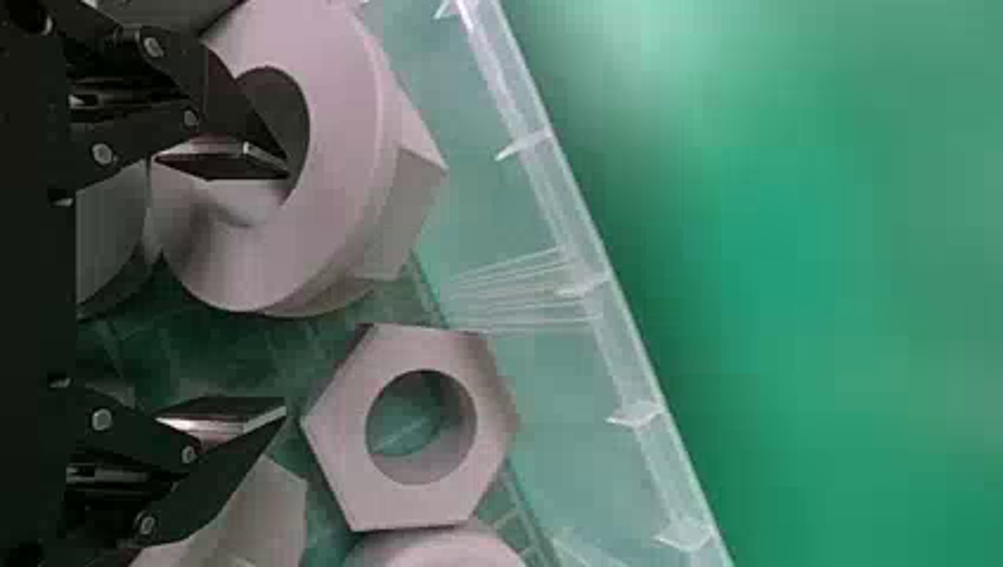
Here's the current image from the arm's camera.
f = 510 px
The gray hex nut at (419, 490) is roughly 84 mm across.
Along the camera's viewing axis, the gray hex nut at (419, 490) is 219 mm out.
